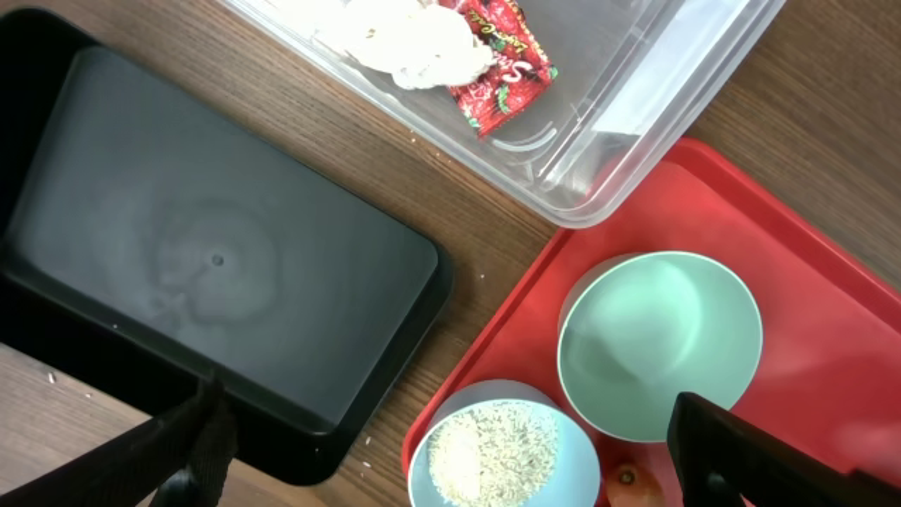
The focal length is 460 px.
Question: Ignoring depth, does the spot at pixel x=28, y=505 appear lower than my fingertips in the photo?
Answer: Yes.

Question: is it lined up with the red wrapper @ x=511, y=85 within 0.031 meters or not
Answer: No

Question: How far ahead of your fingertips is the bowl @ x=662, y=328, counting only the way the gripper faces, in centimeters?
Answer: Approximately 18.6 centimeters.

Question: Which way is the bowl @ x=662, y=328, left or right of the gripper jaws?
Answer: Right, as far as I can tell.

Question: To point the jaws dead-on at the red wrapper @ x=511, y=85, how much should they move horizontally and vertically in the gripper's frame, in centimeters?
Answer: The gripper should go 3.4 centimeters to the right and 4.5 centimeters up.

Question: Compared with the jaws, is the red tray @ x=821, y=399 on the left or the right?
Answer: It's right for the red tray @ x=821, y=399.

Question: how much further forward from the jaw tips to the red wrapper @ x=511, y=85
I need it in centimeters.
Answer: I'd say 19.8 centimeters.

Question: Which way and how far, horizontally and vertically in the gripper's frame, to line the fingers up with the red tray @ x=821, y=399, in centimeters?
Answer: The sideways and vertical offset from the gripper's axis to the red tray @ x=821, y=399 is 26.7 centimeters to the right and 16.4 centimeters down.

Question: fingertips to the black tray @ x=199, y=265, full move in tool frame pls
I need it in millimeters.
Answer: Using the gripper's own axes, the move from the fingertips to the black tray @ x=199, y=265 is 164 millimeters to the left, 64 millimeters down and 192 millimeters forward.

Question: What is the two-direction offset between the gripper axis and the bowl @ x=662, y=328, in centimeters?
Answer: To line the gripper up with the bowl @ x=662, y=328 in its own frame, it should move 14.4 centimeters to the right and 10.9 centimeters down.

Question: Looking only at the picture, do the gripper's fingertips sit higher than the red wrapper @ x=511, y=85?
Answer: No.

